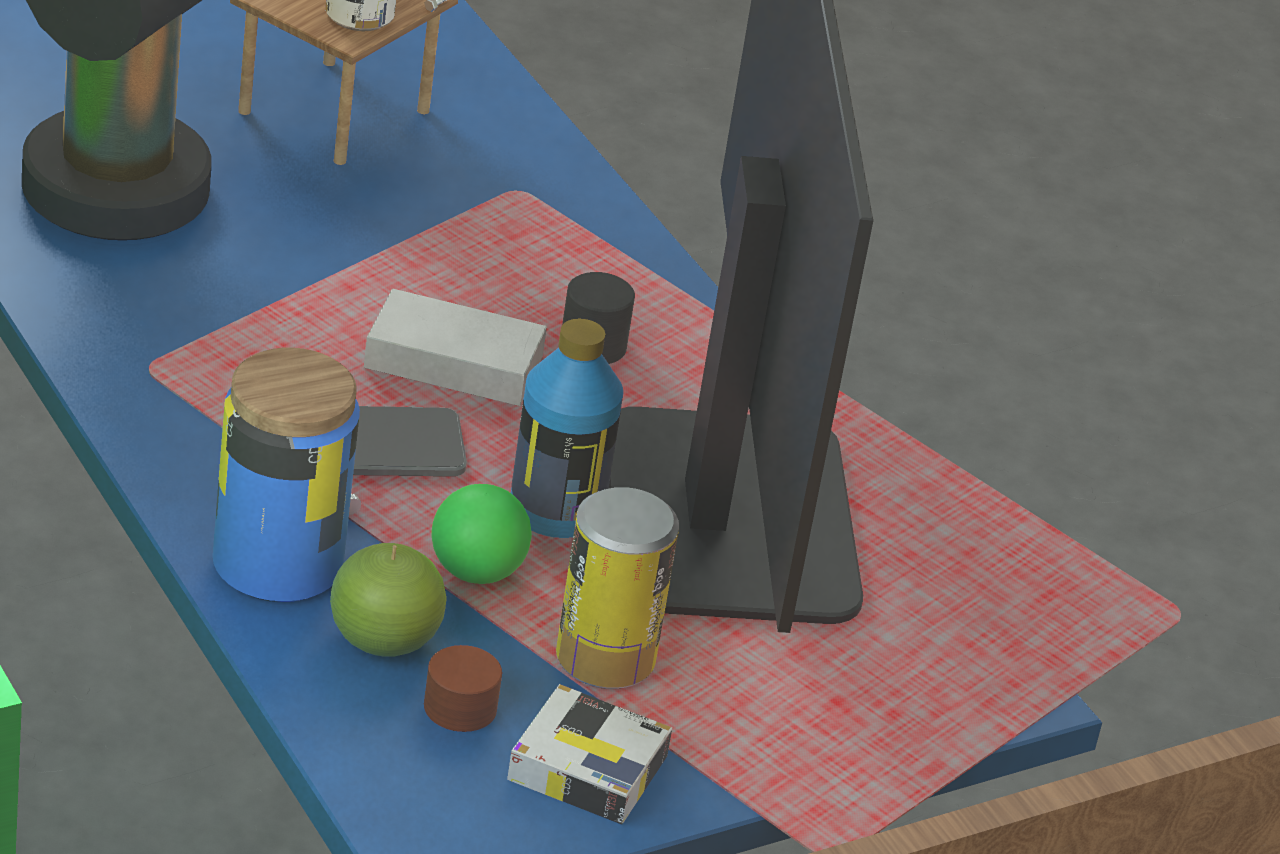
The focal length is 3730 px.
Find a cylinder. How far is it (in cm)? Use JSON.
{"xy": [603, 307], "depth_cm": 268.7}
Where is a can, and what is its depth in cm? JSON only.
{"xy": [617, 587], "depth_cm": 237.5}
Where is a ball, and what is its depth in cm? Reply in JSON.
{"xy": [481, 533], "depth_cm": 245.6}
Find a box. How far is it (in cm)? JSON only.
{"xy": [454, 346], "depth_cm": 266.2}
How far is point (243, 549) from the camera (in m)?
2.434
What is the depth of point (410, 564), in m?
2.402
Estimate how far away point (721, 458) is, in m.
2.525
